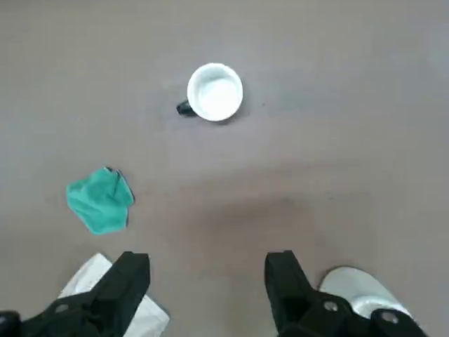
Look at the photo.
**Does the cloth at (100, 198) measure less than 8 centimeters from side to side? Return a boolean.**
false

